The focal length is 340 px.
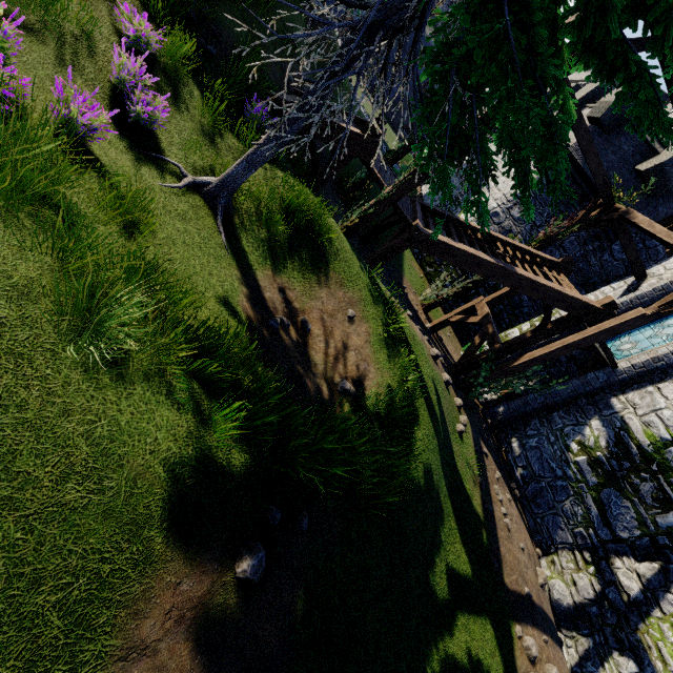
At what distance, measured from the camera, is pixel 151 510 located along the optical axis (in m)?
2.80

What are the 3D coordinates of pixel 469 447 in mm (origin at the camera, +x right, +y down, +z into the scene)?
(3545, 2957, 8969)

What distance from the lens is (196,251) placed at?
488cm

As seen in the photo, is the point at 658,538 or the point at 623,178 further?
the point at 623,178

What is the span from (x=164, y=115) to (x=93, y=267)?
3.19m

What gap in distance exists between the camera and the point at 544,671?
6.71 meters

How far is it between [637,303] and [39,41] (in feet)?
55.7

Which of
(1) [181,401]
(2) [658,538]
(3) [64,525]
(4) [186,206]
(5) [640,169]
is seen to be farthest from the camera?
(5) [640,169]

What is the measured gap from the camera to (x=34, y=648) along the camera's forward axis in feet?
7.06

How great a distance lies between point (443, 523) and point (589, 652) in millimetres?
6701

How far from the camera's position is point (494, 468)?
9.85m

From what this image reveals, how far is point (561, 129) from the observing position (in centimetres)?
244

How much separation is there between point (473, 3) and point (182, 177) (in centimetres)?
444

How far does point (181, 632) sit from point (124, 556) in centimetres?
86

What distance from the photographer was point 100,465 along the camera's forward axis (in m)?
2.61

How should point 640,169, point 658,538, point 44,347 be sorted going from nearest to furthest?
1. point 44,347
2. point 658,538
3. point 640,169

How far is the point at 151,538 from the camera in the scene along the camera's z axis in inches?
108

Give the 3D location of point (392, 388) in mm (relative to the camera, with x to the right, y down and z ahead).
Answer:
(1122, 1038, 6711)

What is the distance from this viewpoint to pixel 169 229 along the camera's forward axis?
4.68 metres

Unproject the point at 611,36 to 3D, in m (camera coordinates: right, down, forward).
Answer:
(2.69, -2.94, 3.29)

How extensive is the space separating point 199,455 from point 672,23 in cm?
639

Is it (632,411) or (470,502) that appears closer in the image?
(470,502)

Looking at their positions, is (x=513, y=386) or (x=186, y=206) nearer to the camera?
(x=186, y=206)
